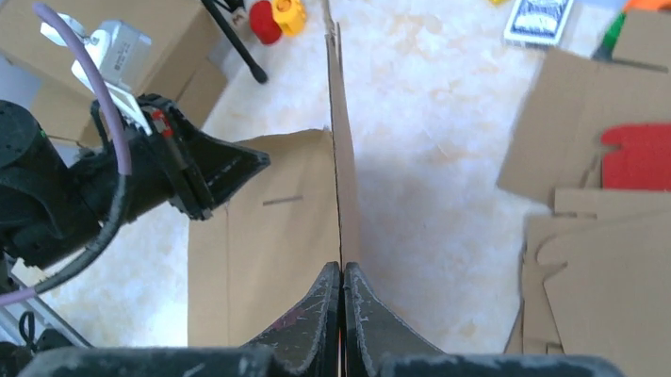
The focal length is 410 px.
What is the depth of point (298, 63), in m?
0.612
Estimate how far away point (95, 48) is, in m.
0.264
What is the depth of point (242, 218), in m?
0.543
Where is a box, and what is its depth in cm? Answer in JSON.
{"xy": [61, 108], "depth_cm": 59.6}
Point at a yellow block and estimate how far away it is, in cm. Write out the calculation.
Location: (286, 3)
Opposite edges: (275, 20), (302, 4)
Apparent size = sqrt((302 - 275)^2 + (20 - 4)^2) = 31 px
Real size: about 4.6 cm
Depth = focal length * real size / apparent size = 410 * 4.6 / 31 = 60.8 cm
